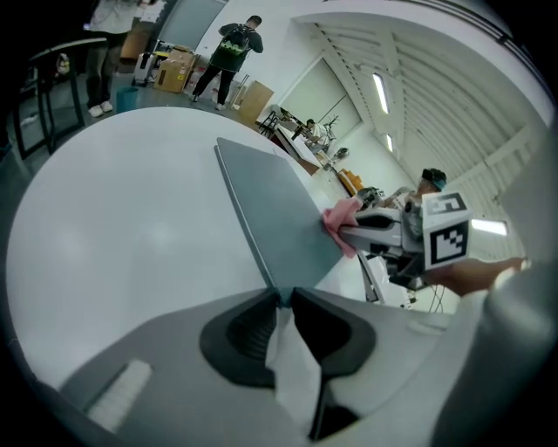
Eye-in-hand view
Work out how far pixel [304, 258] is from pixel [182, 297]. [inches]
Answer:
5.1 inches.
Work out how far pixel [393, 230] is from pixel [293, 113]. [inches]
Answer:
193.3 inches.
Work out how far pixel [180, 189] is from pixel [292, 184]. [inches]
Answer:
6.5 inches.
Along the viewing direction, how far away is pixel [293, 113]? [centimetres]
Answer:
353.7 centimetres.
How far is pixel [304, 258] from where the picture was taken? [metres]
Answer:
0.156 metres.
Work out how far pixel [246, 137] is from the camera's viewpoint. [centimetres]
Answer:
24.5 centimetres.
